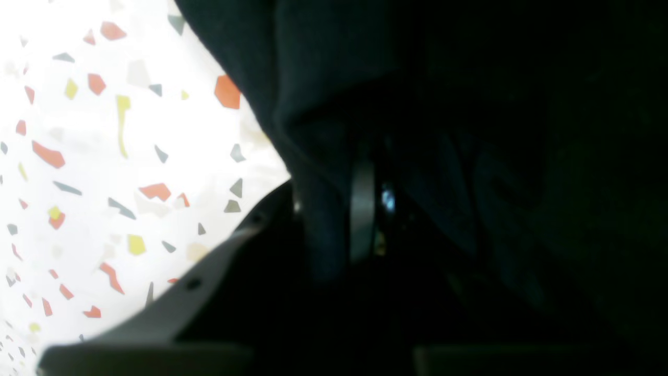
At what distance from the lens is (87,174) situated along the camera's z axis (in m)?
0.140

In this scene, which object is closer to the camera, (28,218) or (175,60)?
(175,60)

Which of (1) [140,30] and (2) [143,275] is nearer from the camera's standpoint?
(1) [140,30]

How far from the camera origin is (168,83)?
0.119 meters

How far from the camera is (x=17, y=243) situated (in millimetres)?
163

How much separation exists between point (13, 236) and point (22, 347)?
91 mm

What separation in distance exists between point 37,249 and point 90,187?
65mm

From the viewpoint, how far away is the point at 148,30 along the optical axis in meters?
0.114

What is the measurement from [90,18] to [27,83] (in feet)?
0.160

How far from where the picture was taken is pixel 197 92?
11.9 centimetres

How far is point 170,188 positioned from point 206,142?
3.1 cm

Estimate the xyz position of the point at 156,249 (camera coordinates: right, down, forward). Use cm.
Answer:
(-9.6, 3.0, 14.7)

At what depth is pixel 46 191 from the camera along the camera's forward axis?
14.8cm

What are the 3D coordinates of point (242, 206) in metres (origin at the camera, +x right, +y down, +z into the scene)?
(-0.045, 0.007, 0.132)

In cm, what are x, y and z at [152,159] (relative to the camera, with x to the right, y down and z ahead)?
(-8.7, -1.5, 13.2)

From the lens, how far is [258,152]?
0.123 metres

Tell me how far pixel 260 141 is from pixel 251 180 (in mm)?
19

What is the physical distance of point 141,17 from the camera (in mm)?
113

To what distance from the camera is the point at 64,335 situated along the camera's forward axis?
0.594 feet

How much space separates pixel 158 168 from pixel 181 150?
0.016 metres
